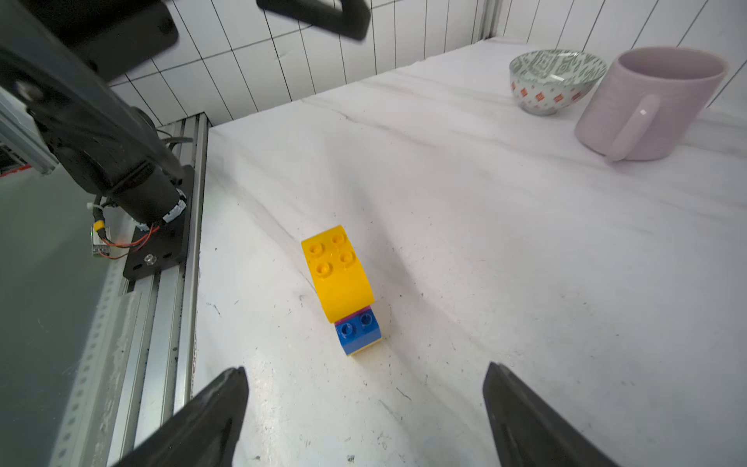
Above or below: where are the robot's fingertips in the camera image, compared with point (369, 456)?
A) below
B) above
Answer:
B)
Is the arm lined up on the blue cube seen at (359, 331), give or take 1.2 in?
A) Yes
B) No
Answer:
B)
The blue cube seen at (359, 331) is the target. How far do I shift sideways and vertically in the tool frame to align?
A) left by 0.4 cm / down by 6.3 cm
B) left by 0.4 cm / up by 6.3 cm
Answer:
A)
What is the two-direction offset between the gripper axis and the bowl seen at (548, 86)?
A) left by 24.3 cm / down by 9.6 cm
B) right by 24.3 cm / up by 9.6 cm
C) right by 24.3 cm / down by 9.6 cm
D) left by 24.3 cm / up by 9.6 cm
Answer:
B)
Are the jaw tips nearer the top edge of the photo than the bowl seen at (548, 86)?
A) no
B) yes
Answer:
A)
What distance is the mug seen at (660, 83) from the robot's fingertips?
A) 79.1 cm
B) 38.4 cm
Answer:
B)
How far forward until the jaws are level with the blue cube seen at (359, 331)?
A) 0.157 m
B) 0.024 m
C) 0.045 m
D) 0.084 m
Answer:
D)
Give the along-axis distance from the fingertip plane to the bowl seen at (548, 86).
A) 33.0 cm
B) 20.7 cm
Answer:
A)
